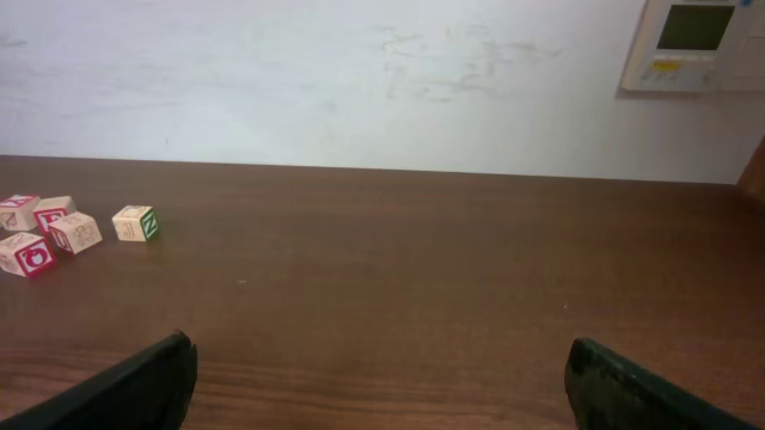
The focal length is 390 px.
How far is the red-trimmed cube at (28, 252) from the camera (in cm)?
38.1
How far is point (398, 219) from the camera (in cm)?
49.3
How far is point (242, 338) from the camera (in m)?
0.316
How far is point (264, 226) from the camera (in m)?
0.468
